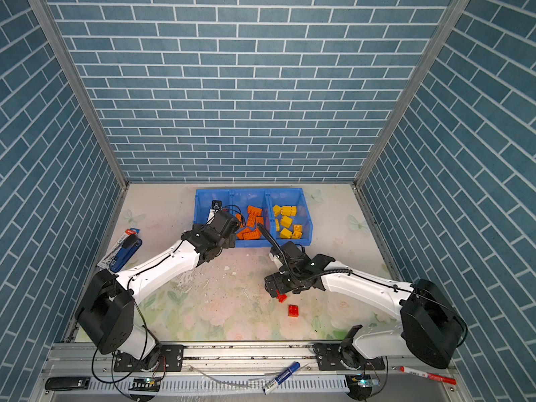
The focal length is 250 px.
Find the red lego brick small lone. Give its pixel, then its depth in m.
(293, 311), 0.832 m
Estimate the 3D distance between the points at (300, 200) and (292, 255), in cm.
41.9
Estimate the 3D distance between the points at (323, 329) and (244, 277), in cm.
31.3
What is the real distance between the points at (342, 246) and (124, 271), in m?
0.872
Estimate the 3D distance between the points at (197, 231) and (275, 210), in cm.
54.9
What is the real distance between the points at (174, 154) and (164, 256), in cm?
72.4
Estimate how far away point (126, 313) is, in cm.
43.1
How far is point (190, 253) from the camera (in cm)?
55.9
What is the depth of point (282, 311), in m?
0.856
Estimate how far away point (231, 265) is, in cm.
96.5
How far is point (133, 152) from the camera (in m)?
1.144
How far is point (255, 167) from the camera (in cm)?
120.7
